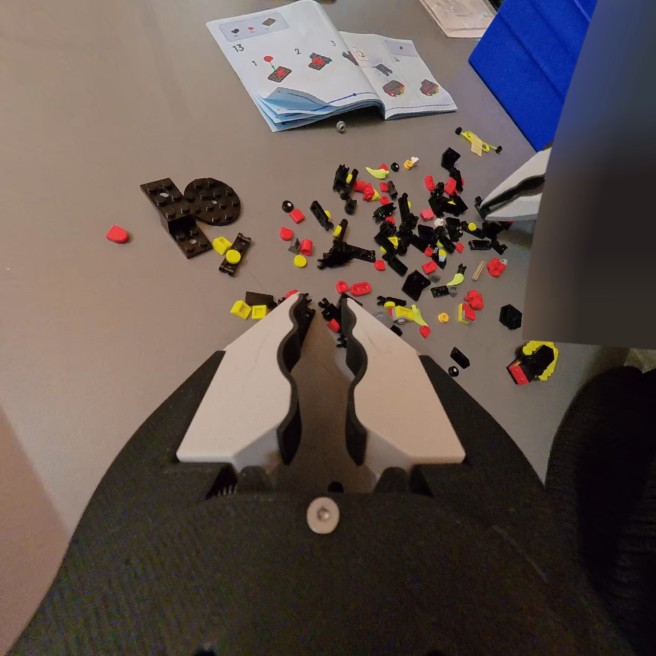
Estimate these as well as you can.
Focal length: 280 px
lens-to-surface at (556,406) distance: 25 centimeters
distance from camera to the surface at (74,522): 11 centimeters
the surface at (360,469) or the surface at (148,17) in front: The surface at (360,469)
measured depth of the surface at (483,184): 31 centimeters
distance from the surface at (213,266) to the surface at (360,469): 14 centimeters
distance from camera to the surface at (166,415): 7 centimeters
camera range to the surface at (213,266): 16 centimeters
